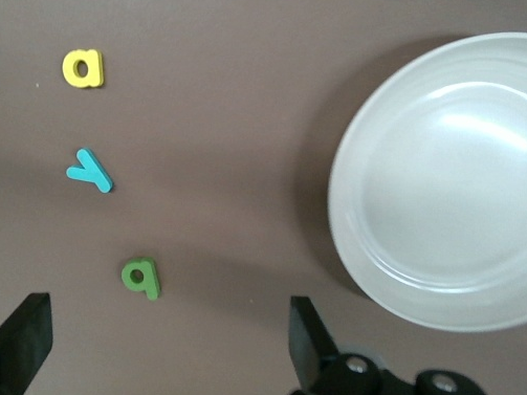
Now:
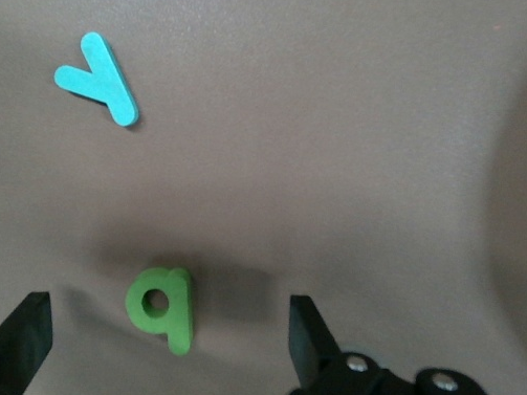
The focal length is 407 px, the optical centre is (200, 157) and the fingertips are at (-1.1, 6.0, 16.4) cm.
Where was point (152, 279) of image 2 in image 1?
[133, 264]
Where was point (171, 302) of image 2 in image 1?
[144, 275]
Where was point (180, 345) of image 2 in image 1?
[153, 295]
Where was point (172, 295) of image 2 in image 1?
[144, 271]
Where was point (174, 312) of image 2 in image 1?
[147, 280]
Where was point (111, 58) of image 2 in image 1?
[94, 161]
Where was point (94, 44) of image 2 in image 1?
[85, 154]
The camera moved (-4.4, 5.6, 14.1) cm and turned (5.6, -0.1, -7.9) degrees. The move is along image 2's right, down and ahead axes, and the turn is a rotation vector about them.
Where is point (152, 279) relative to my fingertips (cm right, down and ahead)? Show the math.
In image 1: (133, 264)
Lens distortion: small
Without the rotation = (133, 264) rotated by (-5.6, 0.1, 7.9) degrees = (114, 297)
Disparity in x = 114 - 152 = -38 px
Pixels from centre = 114 - 200 = -86 px
Depth = (focal length · move right - pixels from centre · move ahead) / disparity = (407 · (-4.4) - (-86) · 14.1) / (-38) = (-1790.8 - (-1212.6)) / (-38) = -578.2 / (-38) = 15.2 cm
Right of the camera = (x - centre x) · depth / focal length = (152 - 200) · 15.2 / 407 = -1.8 cm
Down from the camera = (y - centre y) · depth / focal length = (279 - 157) · 15.2 / 407 = 4.6 cm
From the fingertips = (right, down, depth) - fingertips = (-1.8, 4.6, 15.2) - (-1.1, 6.0, 16.4) = (-0.7, -1.4, -1.2) cm
Would the fingertips close on that exact spot? maybe
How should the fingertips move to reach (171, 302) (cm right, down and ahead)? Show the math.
In image 1: (144, 275)
Lens distortion: small
Without the rotation = (144, 275) rotated by (-5.6, 0.1, 7.9) degrees = (124, 310)
Disparity in x = 124 - 171 = -47 px
Pixels from centre = 124 - 200 = -76 px
Depth = (focal length · move right - pixels from centre · move ahead) / disparity = (407 · (-4.4) - (-76) · 14.1) / (-47) = (-1790.8 - (-1071.6)) / (-47) = -719.2 / (-47) = 15.3 cm
Right of the camera = (x - centre x) · depth / focal length = (171 - 200) · 15.3 / 407 = -1.1 cm
Down from the camera = (y - centre y) · depth / focal length = (302 - 157) · 15.3 / 407 = 5.5 cm
From the fingertips = (right, down, depth) - fingertips = (-1.1, 5.5, 15.3) - (-1.1, 6.0, 16.4) = (0.0, -0.5, -1.1) cm
Would the fingertips close on that exact spot? yes
